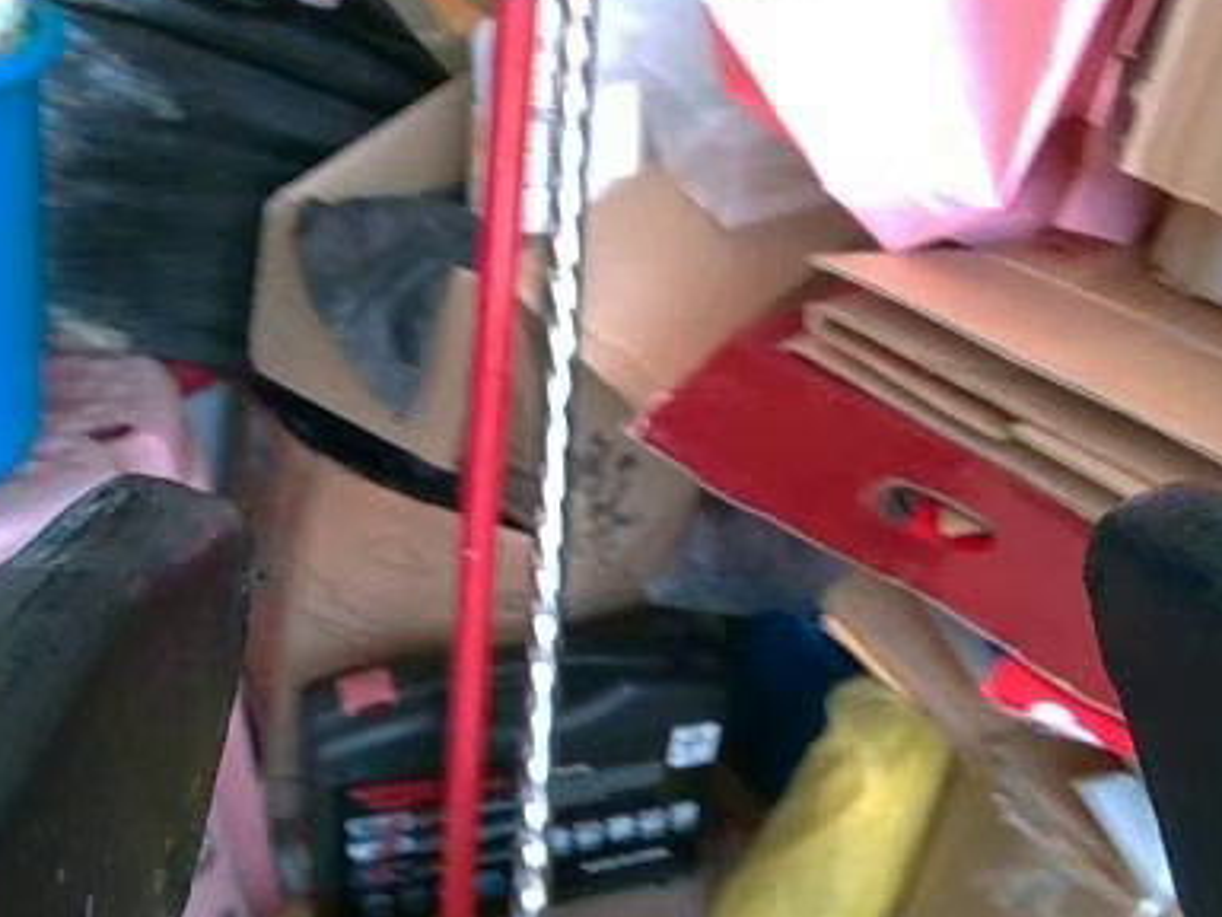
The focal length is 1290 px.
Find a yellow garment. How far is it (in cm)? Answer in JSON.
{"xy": [822, 874], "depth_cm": 87.9}
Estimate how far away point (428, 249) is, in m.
0.779
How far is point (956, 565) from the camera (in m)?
0.490
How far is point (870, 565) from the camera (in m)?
0.506
